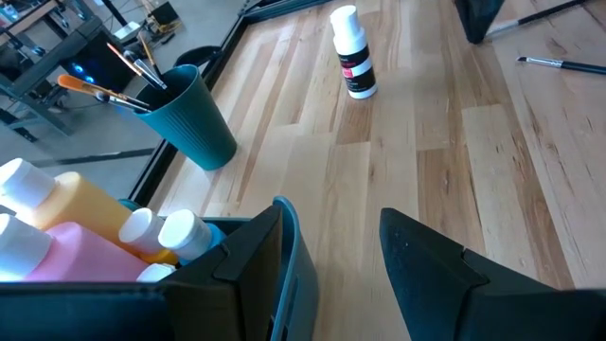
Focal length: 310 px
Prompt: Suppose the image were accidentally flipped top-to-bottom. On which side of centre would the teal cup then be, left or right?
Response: left

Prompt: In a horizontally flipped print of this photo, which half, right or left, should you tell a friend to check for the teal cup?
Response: right

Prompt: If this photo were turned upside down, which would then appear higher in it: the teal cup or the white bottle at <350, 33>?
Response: the teal cup

